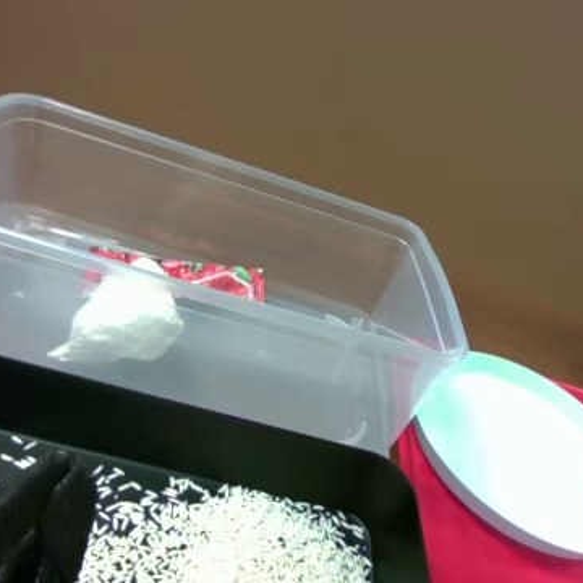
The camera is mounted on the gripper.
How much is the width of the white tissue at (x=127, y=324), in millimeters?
About 53 millimeters, judging by the image.
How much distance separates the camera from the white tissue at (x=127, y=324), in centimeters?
Roughly 25.7 centimeters.
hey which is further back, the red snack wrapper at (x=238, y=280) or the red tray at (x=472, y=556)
The red snack wrapper, I'd say.
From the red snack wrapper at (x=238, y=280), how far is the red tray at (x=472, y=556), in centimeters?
That's roughly 25.6 centimeters.
